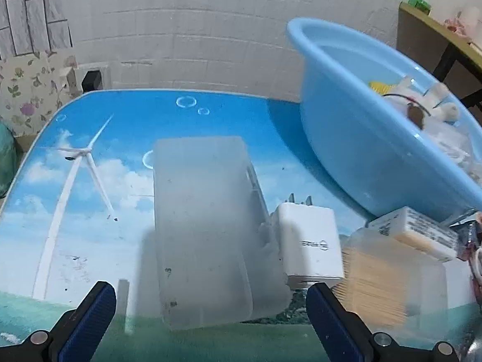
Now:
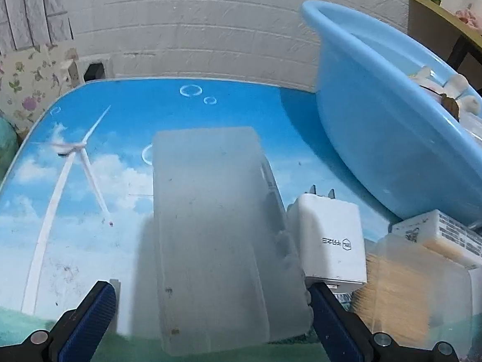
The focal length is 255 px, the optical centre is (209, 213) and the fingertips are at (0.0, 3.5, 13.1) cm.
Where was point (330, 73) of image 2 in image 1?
[312, 87]
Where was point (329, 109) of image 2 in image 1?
[311, 120]
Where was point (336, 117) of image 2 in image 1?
[317, 127]
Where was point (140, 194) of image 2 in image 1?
[141, 194]
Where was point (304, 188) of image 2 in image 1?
[285, 195]
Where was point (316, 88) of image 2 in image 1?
[301, 99]
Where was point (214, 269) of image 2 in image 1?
[206, 256]
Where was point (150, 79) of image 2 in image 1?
[149, 90]
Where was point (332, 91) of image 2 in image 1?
[314, 104]
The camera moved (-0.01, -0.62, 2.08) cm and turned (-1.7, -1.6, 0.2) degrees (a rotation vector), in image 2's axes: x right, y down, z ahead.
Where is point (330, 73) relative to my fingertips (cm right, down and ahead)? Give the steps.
Same point in image 1: (312, 87)
Lens distortion: too large to triangulate
Depth ~ 13.7 cm
Right of the camera ~ 8.0 cm
Down from the camera ~ -9.3 cm
Offset = (right, down, depth) - fingertips = (8.0, -9.3, 13.7) - (0.0, 3.5, 13.1) = (8.0, -12.8, 0.6) cm
Between the fingers? no
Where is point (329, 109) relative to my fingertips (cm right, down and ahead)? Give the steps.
Same point in image 1: (311, 120)
Lens distortion: too large to triangulate
Depth ~ 15.3 cm
Right of the camera ~ 8.4 cm
Down from the camera ~ -7.3 cm
Offset = (right, down, depth) - fingertips = (8.4, -7.3, 15.3) - (0.0, 3.5, 13.1) = (8.4, -10.8, 2.2) cm
Between the fingers? no
